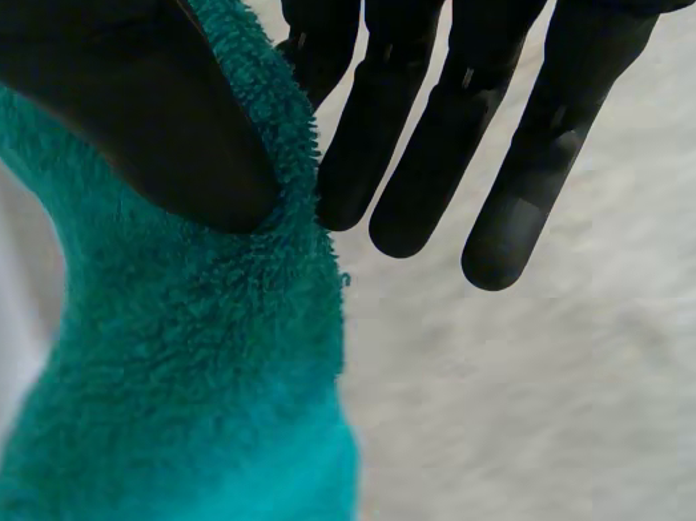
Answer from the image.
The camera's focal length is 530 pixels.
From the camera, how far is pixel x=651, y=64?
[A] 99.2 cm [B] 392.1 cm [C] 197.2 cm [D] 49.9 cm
[D] 49.9 cm
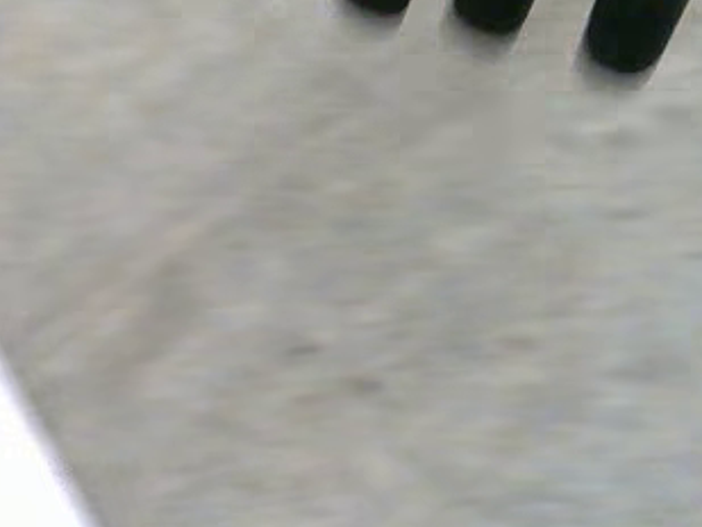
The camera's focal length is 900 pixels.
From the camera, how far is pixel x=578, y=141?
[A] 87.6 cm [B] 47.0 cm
[B] 47.0 cm
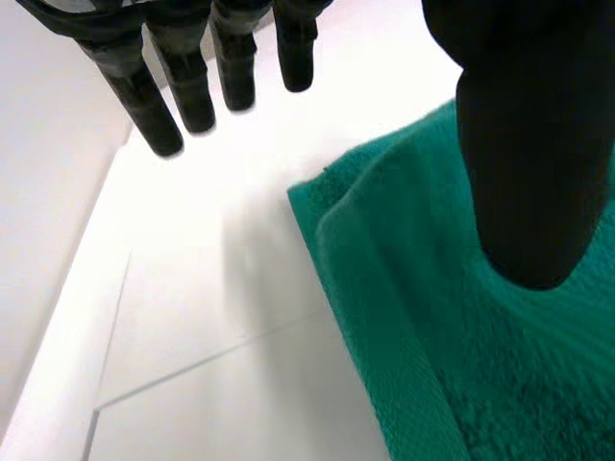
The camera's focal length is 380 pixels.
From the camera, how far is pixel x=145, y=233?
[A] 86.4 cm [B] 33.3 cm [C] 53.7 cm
[B] 33.3 cm
